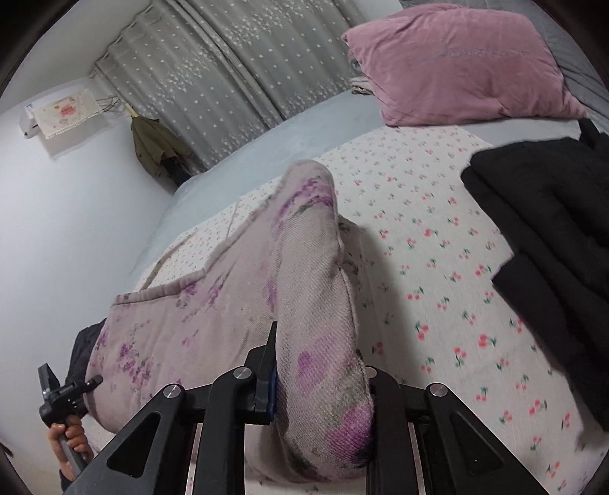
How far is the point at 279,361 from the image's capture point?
82mm

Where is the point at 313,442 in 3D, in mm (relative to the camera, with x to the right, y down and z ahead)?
(3, 55, 59)

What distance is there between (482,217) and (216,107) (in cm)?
253.8

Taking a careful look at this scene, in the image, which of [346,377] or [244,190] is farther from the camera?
[244,190]

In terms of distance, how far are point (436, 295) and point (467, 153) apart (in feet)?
0.962

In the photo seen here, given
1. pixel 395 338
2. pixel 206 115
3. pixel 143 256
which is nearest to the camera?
pixel 395 338

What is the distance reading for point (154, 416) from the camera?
0.165ft

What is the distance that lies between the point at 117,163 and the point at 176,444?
2584 millimetres

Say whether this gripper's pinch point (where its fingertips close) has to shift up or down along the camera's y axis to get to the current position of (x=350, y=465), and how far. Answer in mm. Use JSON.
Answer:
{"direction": "down", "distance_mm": 24}

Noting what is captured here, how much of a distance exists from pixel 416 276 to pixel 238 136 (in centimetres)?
249.8

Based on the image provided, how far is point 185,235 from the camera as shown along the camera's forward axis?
2.329 ft

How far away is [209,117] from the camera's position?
1.933 meters

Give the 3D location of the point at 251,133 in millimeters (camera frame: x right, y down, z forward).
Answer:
(-570, -1398, 2118)

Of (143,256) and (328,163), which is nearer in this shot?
(328,163)

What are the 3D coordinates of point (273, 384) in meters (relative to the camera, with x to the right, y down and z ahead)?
(-0.012, 0.041, 0.075)

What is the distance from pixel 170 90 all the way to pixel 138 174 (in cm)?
96.3

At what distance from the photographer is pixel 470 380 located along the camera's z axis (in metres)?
0.146

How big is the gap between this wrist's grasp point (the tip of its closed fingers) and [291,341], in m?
0.047

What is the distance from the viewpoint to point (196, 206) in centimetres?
94.1

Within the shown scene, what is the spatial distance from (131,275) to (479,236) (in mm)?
1295

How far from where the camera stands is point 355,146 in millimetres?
525

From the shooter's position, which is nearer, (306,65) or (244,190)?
(244,190)

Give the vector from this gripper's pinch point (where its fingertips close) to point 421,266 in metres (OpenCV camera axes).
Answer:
(0.128, -0.038, 0.111)

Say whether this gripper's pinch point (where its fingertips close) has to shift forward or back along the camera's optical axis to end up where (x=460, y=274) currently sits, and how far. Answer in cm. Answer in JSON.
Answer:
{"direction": "forward", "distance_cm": 8.0}

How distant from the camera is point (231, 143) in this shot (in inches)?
85.87

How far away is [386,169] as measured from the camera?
0.392 metres

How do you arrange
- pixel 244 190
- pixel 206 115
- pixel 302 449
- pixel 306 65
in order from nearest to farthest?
1. pixel 302 449
2. pixel 244 190
3. pixel 306 65
4. pixel 206 115
